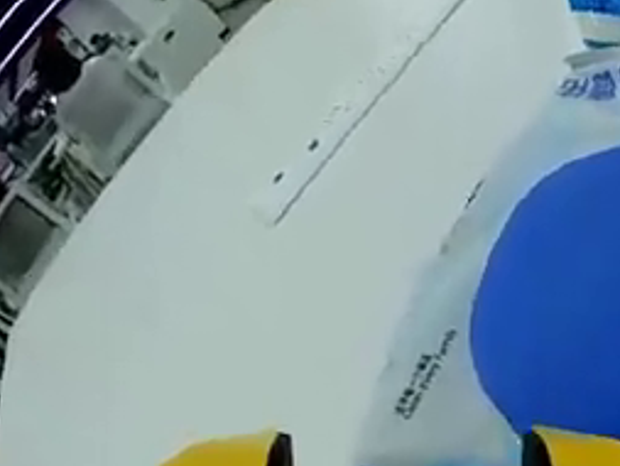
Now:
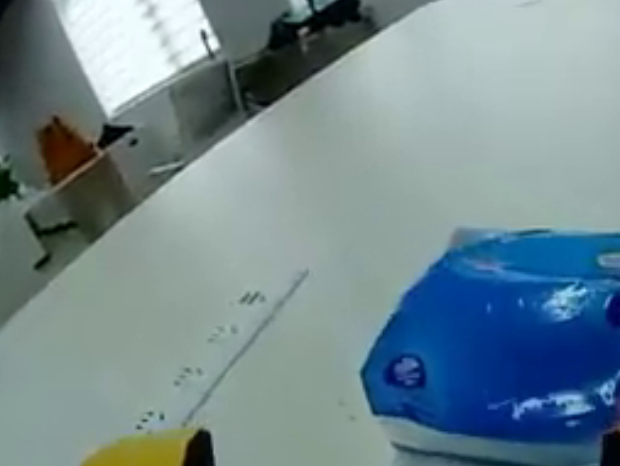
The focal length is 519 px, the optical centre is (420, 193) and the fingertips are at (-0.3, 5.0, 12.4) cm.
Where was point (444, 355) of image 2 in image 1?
out of view
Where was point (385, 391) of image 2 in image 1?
out of view
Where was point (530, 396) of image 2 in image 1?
out of view
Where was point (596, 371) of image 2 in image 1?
out of view
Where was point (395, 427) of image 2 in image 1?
[586, 20]
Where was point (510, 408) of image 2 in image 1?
out of view
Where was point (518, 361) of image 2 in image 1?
out of view
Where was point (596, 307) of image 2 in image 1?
out of view
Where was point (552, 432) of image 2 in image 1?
out of view
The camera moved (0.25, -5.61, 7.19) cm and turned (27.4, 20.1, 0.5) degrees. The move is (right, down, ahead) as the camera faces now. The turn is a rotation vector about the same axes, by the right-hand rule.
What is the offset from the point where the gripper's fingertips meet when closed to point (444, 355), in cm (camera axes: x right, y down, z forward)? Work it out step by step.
Match in image 1: out of view, so can't triangulate
Estimated depth ≈ 18.0 cm
Right of the camera ≈ 0.9 cm
Down from the camera ≈ 5.8 cm
Offset = (right, down, depth) - fingertips = (0.9, 5.8, 18.0) - (-0.3, 5.0, 12.4) = (1.2, 0.8, 5.6) cm
Is that point where the fingertips would close? no
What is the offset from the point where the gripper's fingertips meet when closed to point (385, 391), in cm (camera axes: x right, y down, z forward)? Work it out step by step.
Match in image 1: out of view, so can't triangulate
Estimated depth ≈ 19.3 cm
Right of the camera ≈ -1.4 cm
Down from the camera ≈ 7.7 cm
Offset = (right, down, depth) - fingertips = (-1.4, 7.7, 19.3) - (-0.3, 5.0, 12.4) = (-1.1, 2.7, 6.9) cm
Is that point where the fingertips would close? no
